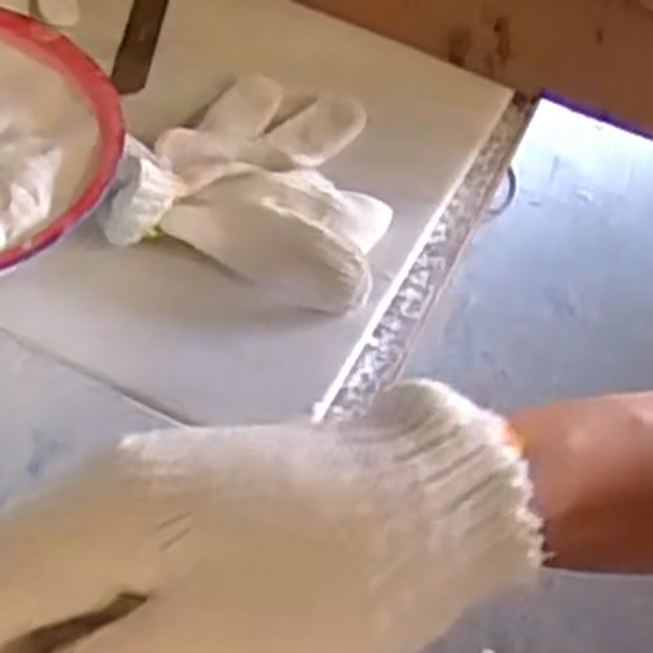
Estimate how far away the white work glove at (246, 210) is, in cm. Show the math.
Edges: (127, 137), (388, 229)
True size ≈ 12.2 cm
Apparent size = √((388 - 127)² + (229 - 137)²) = 277 px
Focal length ≈ 1180 px
Depth = focal length · true size / apparent size = 1180 · 12.2 / 277 = 52.0 cm
